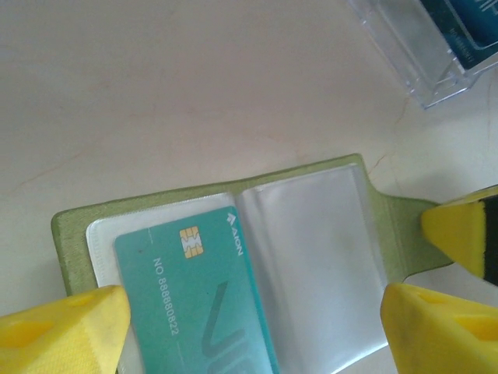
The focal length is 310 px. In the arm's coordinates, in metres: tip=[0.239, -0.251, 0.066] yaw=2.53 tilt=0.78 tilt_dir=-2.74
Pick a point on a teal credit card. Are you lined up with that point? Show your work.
Teal credit card: at (198, 319)
Where the gripper would land if lowered straight down: (216, 288)
Error right in the picture ≈ -0.007 m
Error up in the picture ≈ -0.011 m
Picture right, in the arm's axes = (cos(yaw), sin(yaw)) = (cos(2.53), sin(2.53)) = (-0.819, 0.574)
Picture up, in the arm's axes = (-sin(yaw), cos(yaw)) = (-0.574, -0.819)
Move = error right × picture right + error up × picture up = -0.007 × (-0.819, 0.574) + (-0.011) × (-0.574, -0.819) = (0.012, 0.005) m
New position = tip + move = (0.239, -0.251) + (0.012, 0.005) = (0.251, -0.246) m
Length of the move = √(0.012² + 0.005²) = 0.013 m
Lined up (within 0.02 m)? 0.013 < 0.02, so yes
